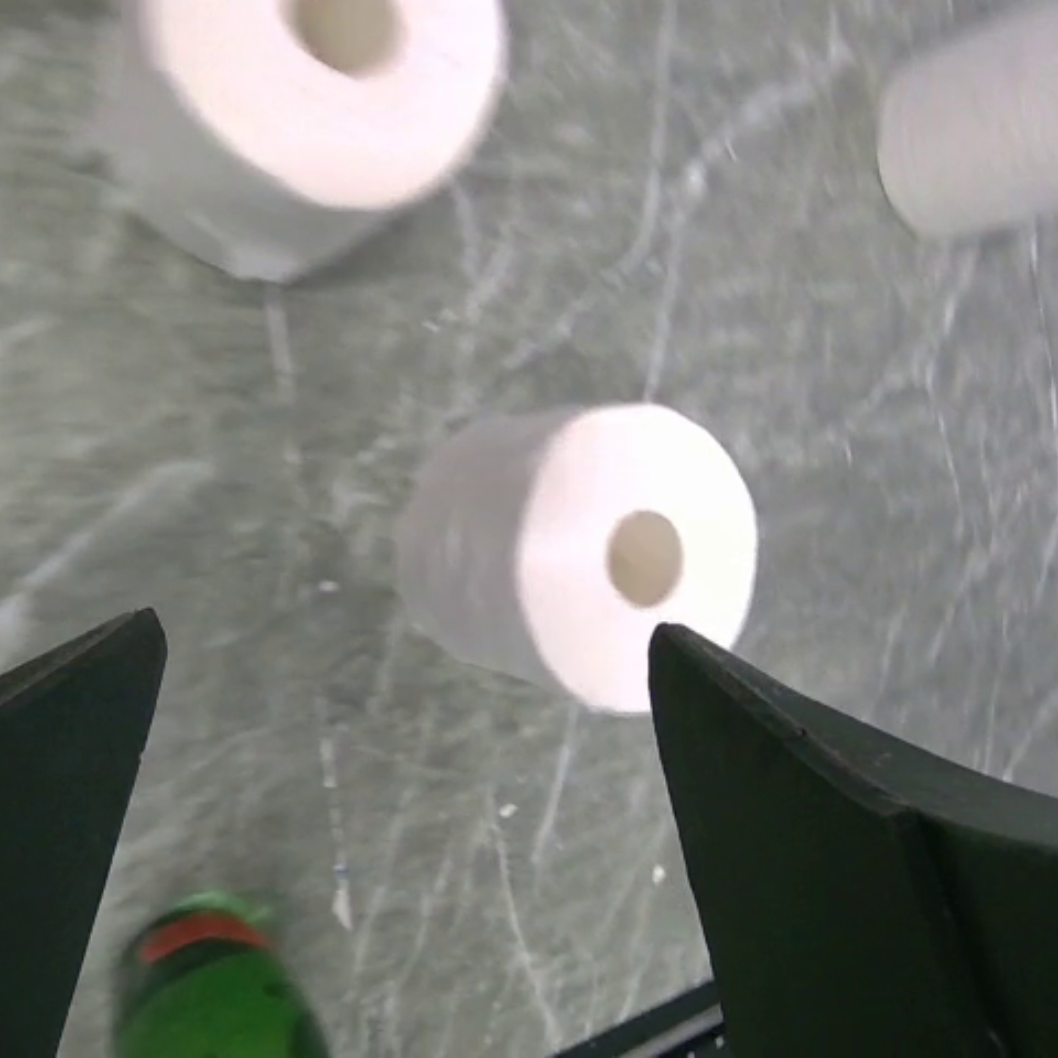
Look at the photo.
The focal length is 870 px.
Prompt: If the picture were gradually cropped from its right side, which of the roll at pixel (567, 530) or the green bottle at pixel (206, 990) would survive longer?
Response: the green bottle

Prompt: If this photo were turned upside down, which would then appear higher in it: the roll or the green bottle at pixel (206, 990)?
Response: the green bottle

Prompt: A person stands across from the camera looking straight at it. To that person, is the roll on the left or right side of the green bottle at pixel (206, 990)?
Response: left

